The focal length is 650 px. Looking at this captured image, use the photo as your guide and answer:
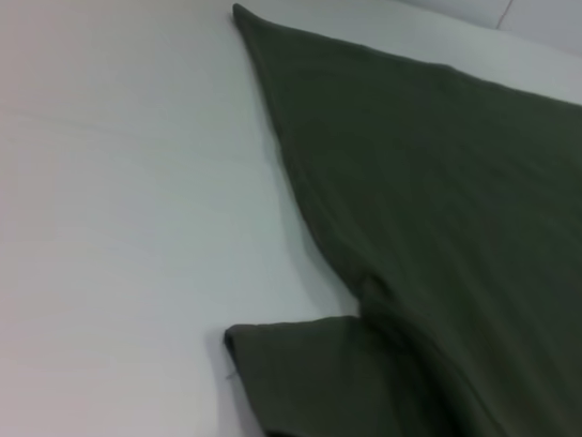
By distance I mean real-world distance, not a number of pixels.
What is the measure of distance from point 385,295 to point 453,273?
61 mm

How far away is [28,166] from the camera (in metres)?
0.312

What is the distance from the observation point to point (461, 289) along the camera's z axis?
345 millimetres

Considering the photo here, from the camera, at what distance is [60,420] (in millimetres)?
206

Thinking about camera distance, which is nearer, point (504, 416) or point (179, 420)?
point (179, 420)

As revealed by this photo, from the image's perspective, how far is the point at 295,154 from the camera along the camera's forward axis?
416 mm

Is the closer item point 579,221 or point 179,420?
point 179,420

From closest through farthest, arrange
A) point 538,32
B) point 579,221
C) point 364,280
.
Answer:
1. point 364,280
2. point 579,221
3. point 538,32

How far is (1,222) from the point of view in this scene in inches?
10.76

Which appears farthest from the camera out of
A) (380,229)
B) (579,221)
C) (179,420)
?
(579,221)

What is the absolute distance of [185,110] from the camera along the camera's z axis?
0.420 metres

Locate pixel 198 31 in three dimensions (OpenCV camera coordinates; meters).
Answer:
(-0.079, -0.159, 0.554)

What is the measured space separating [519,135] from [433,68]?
131 millimetres

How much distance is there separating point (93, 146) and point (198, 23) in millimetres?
263

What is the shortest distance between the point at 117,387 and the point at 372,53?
0.509m

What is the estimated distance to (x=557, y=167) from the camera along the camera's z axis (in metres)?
0.560

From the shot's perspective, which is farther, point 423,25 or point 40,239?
point 423,25

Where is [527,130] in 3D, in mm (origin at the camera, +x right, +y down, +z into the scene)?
(224, -84, 622)

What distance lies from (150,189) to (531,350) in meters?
0.203

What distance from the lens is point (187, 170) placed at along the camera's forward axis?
358 millimetres

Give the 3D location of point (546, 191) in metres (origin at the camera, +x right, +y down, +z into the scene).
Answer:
(0.196, -0.021, 0.506)

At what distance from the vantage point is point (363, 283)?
1.046ft

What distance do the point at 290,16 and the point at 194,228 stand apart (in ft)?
1.434
